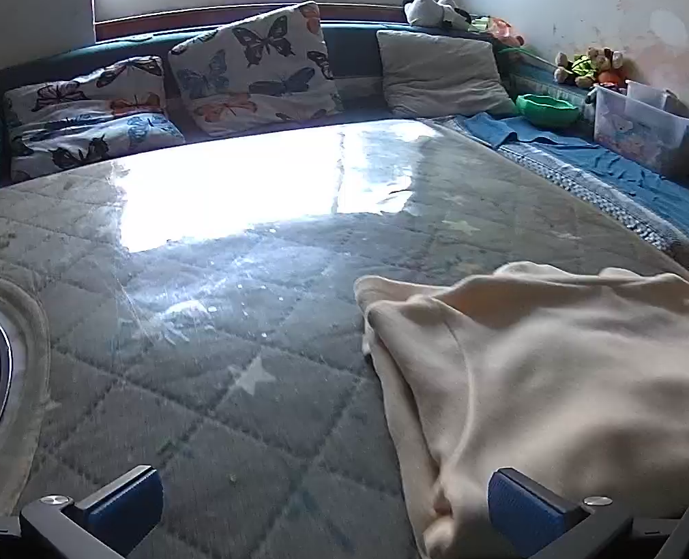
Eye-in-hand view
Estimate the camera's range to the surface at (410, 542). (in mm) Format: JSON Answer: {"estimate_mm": 163}
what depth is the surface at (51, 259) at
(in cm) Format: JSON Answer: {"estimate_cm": 32.6}
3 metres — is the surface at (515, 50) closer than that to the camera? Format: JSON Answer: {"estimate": true}
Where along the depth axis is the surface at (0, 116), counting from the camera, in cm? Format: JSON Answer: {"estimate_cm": 152.1}
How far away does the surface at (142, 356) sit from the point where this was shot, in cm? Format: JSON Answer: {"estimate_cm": 24.1}
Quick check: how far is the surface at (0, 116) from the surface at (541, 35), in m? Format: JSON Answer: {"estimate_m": 2.488}
